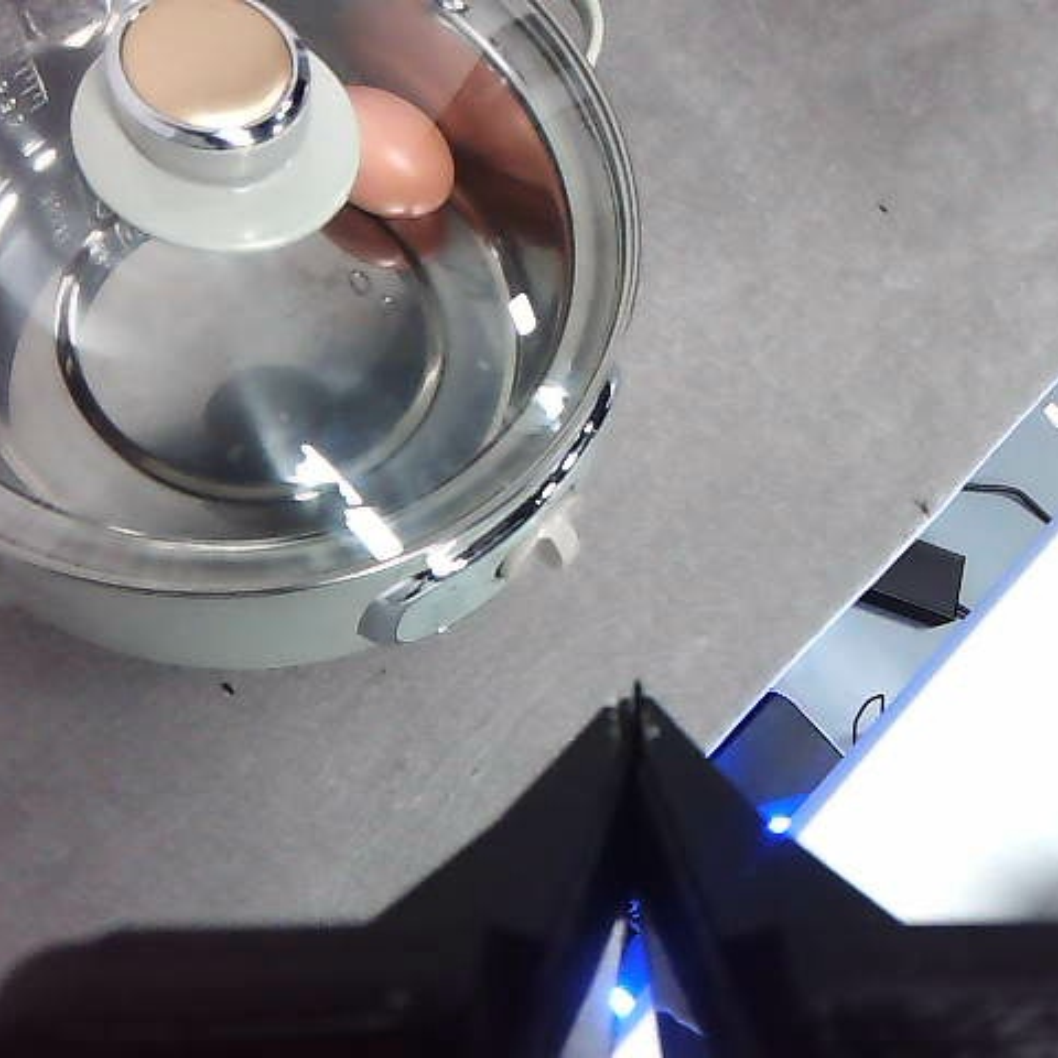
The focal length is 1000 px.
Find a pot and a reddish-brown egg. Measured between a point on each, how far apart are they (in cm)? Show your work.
Pot: at (243, 594), depth ≈ 26.5 cm
Reddish-brown egg: at (393, 153), depth ≈ 36.8 cm
Difference across the image ≈ 15.6 cm
Depth difference = 36.8 − 26.5 = 10.3 cm
Total distance = √(difference across the image² + depth difference²) = √(15.6² + 10.3²) = 18.7 cm
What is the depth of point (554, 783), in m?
0.104
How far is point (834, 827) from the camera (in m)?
0.436
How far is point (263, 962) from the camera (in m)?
0.055
